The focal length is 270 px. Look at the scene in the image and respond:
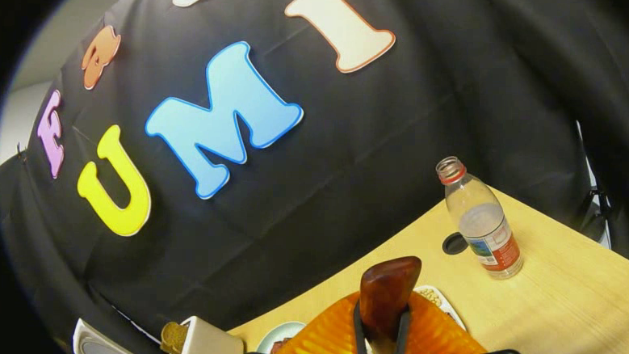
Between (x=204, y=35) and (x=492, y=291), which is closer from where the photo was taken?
(x=492, y=291)

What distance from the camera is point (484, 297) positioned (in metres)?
0.27

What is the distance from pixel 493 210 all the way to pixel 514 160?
0.44 m

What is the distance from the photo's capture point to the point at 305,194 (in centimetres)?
64.7

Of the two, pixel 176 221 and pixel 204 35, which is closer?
pixel 204 35

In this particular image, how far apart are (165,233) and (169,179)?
18.8 centimetres

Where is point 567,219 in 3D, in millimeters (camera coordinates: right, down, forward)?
(748, 148, 493)

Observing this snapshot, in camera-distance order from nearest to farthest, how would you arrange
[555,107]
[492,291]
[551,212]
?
[492,291] → [555,107] → [551,212]

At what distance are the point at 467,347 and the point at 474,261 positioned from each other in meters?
0.36

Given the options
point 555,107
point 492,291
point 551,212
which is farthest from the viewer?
point 551,212

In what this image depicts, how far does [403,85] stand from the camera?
1.842ft

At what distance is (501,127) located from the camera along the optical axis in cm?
51.5

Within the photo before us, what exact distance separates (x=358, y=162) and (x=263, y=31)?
457mm

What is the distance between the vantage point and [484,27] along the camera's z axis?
1.424 ft

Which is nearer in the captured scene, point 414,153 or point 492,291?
point 492,291

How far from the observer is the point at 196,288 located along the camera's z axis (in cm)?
71.5

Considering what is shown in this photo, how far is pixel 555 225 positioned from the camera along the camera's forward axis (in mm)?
261

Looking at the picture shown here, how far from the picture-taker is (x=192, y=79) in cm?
58.2

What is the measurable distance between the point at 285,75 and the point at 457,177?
0.49 metres

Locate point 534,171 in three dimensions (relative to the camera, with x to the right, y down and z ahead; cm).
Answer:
(57.9, -2.0, 50.8)

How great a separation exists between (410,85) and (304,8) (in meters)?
0.36

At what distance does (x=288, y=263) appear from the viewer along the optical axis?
69.8 centimetres

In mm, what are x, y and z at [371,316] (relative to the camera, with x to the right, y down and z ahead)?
(21, 67, 94)
